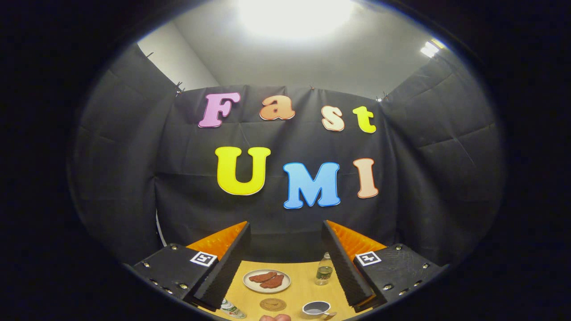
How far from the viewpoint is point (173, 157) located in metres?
0.696

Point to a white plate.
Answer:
(247, 281)

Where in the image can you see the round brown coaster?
[273, 304]

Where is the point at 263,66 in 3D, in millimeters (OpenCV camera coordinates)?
(-345, -1547, 1516)

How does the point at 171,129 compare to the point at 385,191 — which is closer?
the point at 171,129

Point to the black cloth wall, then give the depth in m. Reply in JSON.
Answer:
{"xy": [401, 178], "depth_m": 0.845}

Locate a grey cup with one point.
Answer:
[316, 308]

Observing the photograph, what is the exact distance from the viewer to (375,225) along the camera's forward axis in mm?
810

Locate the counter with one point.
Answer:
(303, 285)

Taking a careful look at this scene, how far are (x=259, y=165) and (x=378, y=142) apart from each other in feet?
2.931

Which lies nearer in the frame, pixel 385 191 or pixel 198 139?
pixel 198 139

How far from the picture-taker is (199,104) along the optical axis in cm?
81.0

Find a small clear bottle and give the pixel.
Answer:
[324,269]

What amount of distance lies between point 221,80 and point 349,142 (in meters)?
2.116

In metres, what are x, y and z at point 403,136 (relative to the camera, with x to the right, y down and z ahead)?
(0.880, -0.262, 0.855)

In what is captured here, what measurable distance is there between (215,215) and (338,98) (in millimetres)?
1298

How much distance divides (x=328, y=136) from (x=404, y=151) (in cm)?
62.3

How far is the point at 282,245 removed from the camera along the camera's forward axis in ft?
2.292

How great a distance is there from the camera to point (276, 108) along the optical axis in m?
0.914

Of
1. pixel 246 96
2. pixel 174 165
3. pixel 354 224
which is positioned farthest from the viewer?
pixel 246 96

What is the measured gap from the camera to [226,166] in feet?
2.460

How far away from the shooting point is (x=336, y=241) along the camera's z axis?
0.100 metres

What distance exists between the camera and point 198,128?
2.537 feet
